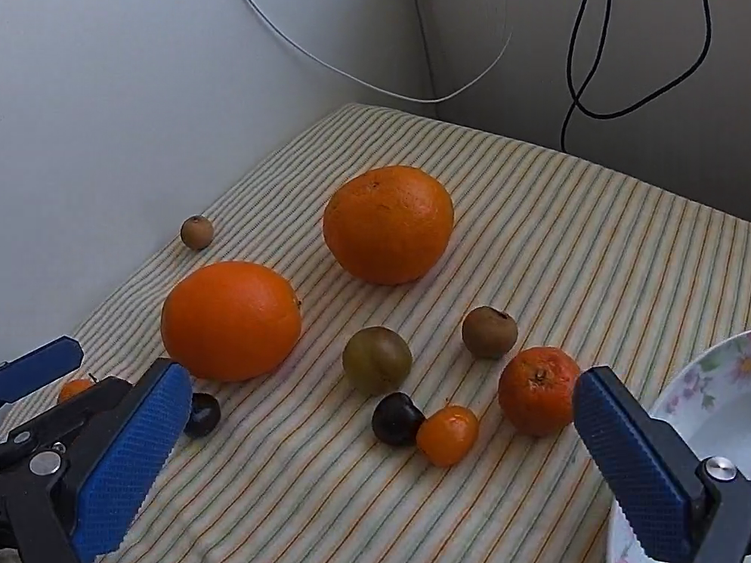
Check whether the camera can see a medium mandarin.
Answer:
yes
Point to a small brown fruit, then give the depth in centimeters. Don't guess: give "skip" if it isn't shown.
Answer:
(197, 232), 32.5 centimeters
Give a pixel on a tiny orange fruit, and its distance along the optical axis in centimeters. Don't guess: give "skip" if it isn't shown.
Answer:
(448, 436), 18.0 centimeters
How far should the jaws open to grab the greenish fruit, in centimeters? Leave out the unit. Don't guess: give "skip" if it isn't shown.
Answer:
3.3
